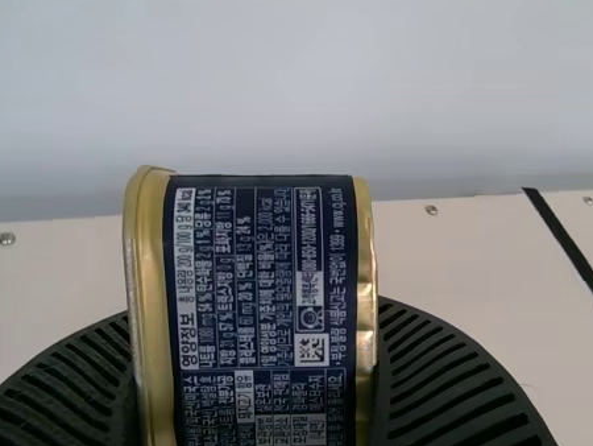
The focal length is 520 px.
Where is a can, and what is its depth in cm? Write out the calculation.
Pixel: (265, 382)
Opposite edges: (136, 375), (375, 354)
Apparent span = sqrt((375 - 136)^2 + (375 - 354)^2) = 240 px
Physical span ≈ 4.6 cm
Depth = focal length * physical span / apparent span = 520 * 4.6 / 240 = 10.0 cm
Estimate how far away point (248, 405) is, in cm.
10.0
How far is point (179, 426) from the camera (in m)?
0.100
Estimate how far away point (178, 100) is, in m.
0.478
